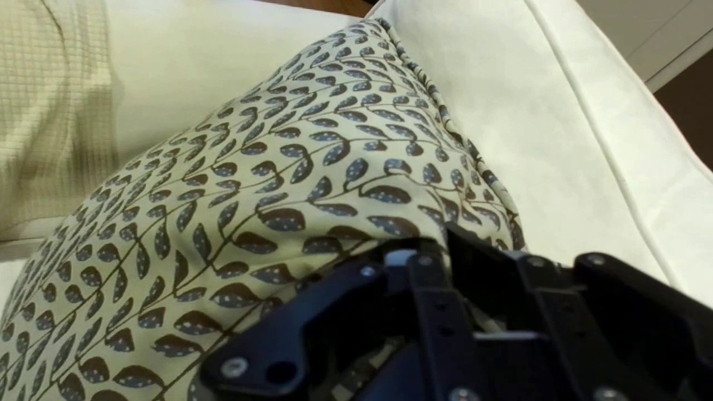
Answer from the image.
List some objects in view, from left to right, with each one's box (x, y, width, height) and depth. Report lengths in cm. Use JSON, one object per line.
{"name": "white sofa", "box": [0, 0, 713, 306], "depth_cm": 32.9}
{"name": "cream waffle blanket", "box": [0, 0, 116, 231], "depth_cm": 40.6}

